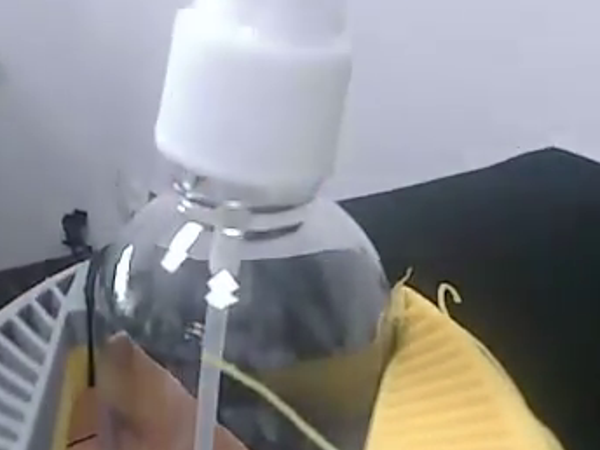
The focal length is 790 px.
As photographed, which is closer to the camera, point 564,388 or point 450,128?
point 564,388

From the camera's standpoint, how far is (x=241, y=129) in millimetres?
92

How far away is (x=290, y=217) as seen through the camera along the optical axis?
0.101 metres

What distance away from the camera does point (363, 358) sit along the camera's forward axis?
10.8 centimetres

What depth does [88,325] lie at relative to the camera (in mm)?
113

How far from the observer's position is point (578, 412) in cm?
43.3

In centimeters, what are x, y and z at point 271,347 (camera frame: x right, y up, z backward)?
(-0.4, -1.5, -10.1)

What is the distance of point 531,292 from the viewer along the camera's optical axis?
0.552m

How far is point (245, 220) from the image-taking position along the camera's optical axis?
0.327 feet

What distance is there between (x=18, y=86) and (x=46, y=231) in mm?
330

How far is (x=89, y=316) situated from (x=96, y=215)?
153.4 cm

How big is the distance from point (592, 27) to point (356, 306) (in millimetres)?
751

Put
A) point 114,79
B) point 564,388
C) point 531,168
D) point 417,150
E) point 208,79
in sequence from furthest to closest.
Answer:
point 114,79, point 417,150, point 531,168, point 564,388, point 208,79

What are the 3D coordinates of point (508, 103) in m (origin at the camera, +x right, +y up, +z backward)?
(0.217, 0.129, -0.863)

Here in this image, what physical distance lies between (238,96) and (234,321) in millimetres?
29

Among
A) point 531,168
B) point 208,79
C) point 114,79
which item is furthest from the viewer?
point 114,79

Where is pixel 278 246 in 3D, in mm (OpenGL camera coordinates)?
(-3, -3, -101)

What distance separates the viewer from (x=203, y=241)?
0.330 ft

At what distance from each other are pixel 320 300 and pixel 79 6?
1511mm

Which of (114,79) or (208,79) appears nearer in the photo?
(208,79)

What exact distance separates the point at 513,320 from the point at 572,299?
5.6cm

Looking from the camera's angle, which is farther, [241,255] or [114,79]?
[114,79]

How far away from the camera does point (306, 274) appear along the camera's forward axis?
0.337 ft
